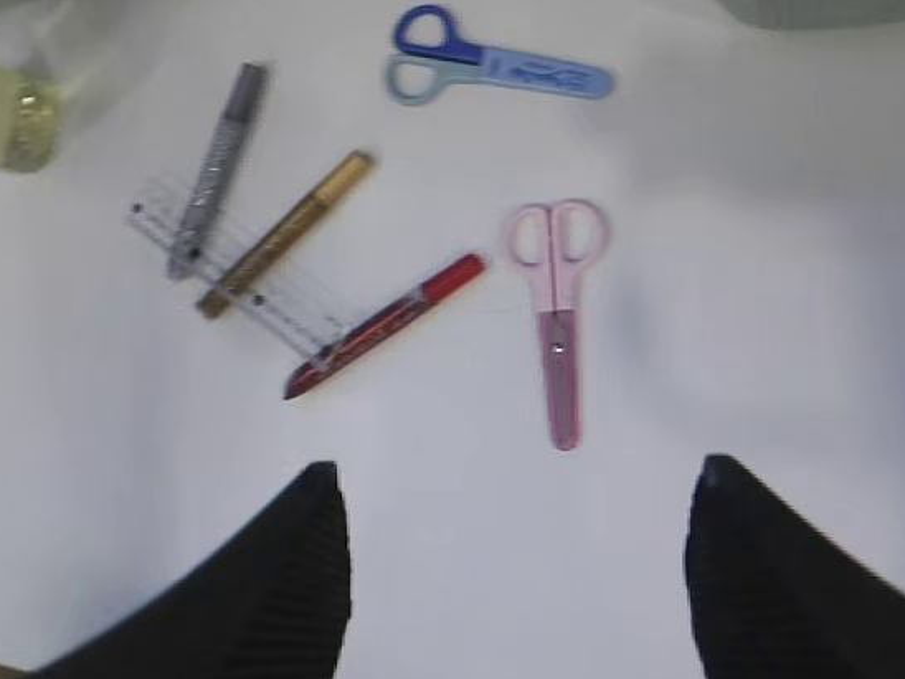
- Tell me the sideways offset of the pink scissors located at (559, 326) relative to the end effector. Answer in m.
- Right by 0.028 metres.
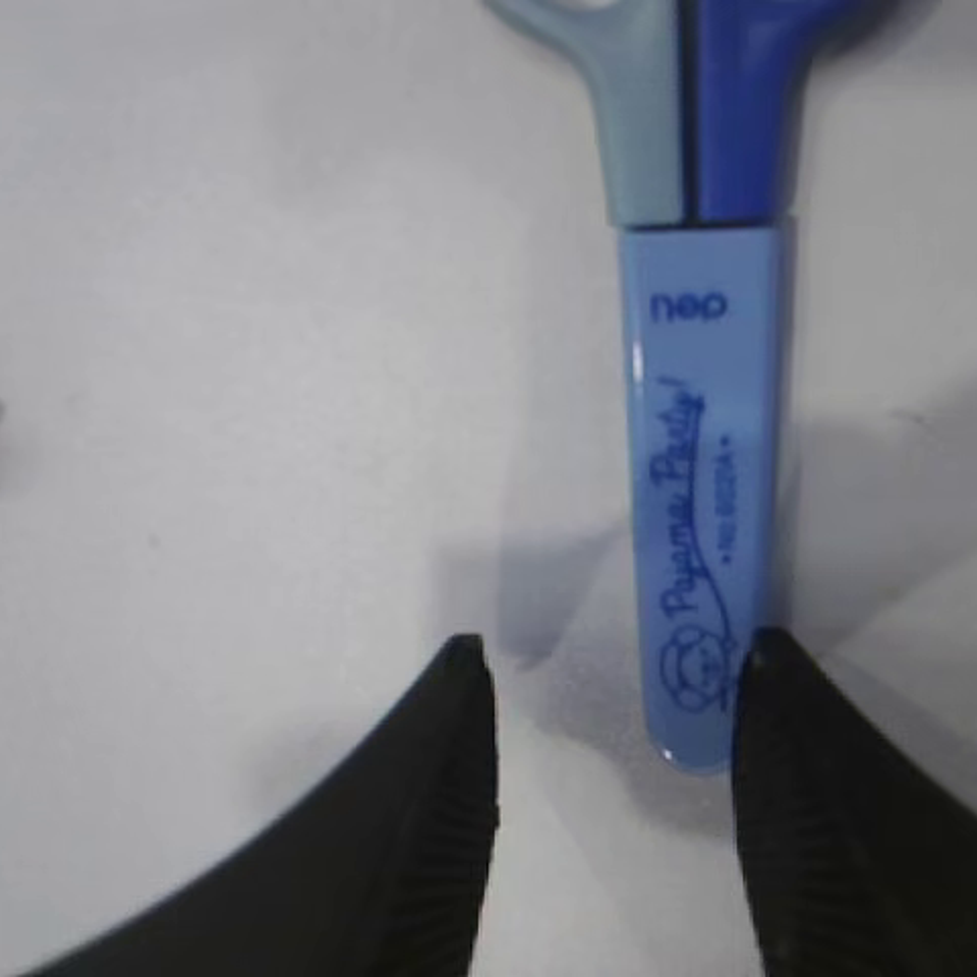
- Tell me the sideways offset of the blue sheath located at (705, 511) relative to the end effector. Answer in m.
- Right by 0.011 metres.
